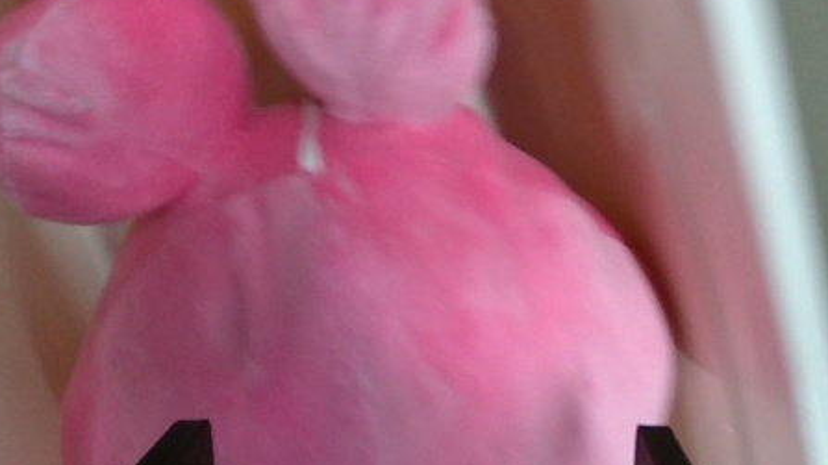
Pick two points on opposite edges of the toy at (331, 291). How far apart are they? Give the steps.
Physical size ≈ 14.2 cm
Opposite edges: (80, 359), (601, 219)
Size in the image = √((601 − 80)² + (359 − 219)²) = 539 px
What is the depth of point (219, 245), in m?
0.177
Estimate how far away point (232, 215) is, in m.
0.179
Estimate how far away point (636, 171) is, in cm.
23.3
